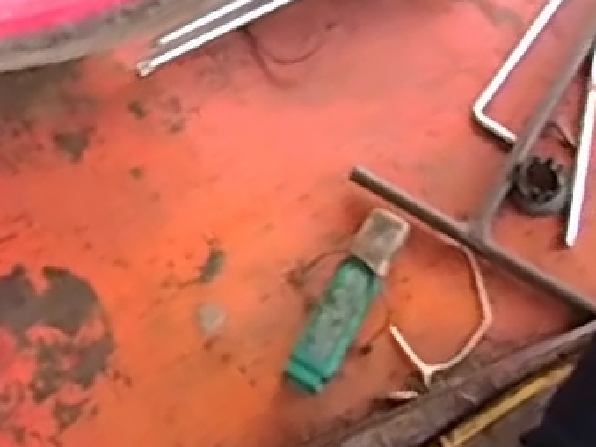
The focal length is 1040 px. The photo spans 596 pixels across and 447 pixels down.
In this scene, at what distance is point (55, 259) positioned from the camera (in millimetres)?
567

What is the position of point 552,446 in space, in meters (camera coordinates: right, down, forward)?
(0.091, 0.079, 0.391)

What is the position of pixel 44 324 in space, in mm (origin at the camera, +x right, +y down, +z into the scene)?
(-135, 53, 553)

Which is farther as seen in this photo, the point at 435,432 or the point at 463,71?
the point at 435,432

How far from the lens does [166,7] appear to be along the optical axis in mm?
562

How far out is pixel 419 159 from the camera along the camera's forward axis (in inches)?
23.45

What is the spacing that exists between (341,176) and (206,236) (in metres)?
0.09

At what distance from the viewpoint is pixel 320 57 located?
61.7 cm

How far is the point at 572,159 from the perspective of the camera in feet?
1.96

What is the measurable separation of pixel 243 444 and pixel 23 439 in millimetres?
111

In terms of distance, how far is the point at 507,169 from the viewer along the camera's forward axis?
1.932 feet

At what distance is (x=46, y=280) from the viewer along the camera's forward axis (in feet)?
1.84

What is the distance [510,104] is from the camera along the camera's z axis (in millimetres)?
615

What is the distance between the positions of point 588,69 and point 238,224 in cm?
23.1

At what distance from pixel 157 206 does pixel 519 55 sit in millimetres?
239

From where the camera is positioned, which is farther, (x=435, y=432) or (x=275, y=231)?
(x=435, y=432)

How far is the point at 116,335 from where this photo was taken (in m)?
0.55

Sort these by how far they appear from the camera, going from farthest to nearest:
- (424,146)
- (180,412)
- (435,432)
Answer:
(435,432) → (424,146) → (180,412)

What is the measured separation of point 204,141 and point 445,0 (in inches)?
7.05

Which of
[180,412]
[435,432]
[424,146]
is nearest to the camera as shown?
[180,412]

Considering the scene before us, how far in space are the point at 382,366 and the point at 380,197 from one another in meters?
0.09

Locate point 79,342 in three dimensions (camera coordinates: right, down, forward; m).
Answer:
(-0.115, 0.062, 0.550)

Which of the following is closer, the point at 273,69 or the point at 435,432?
the point at 273,69
